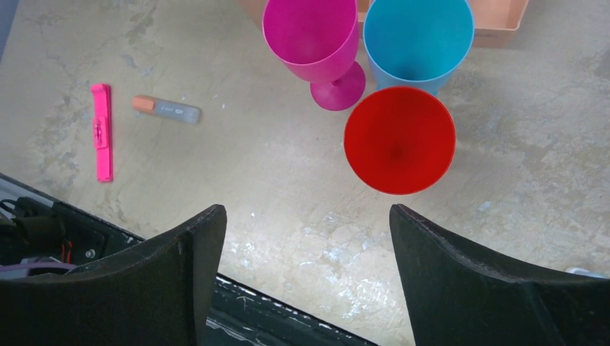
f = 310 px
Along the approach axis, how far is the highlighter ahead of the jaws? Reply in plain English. 11.1 inches or so.
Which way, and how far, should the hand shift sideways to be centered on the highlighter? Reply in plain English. Roughly 7.3 inches left for the highlighter.
